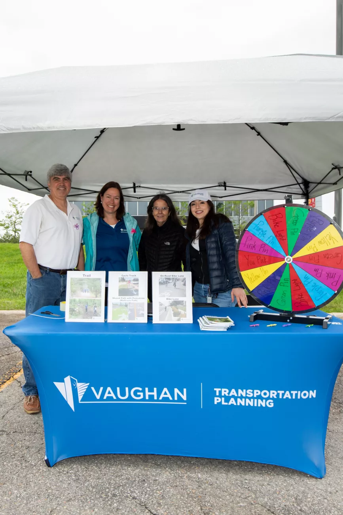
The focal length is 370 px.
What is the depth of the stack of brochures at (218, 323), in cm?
202.7
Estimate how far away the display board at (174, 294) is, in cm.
218.8
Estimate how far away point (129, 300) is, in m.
2.205
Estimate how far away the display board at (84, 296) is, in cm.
221.9
